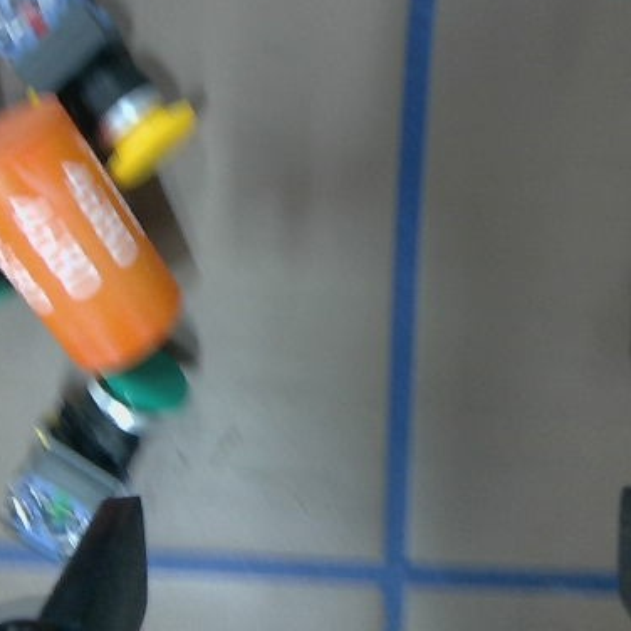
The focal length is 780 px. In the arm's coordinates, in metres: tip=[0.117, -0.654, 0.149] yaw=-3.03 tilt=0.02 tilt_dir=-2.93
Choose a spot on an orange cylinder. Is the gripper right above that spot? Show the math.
Orange cylinder: at (20, 177)
Going straight down, the gripper lands at: (340, 334)
Error right in the picture ≈ -0.097 m
Error up in the picture ≈ 0.068 m
Picture right, in the arm's axes = (cos(yaw), sin(yaw)) = (cos(-3.03), sin(-3.03)) = (-0.994, -0.111)
Picture up, in the arm's axes = (-sin(yaw), cos(yaw)) = (0.111, -0.994)
Move = error right · picture right + error up · picture up = -0.097 · (-0.994, -0.111) + 0.068 · (0.111, -0.994) = (0.104, -0.057) m
New position = tip + move = (0.117, -0.654) + (0.104, -0.057) = (0.221, -0.711) m
Length of the move = √(0.104² + (-0.057)²) = 0.119 m
Lined up (within 0.02 m)? 0.119 ≥ 0.02, so no
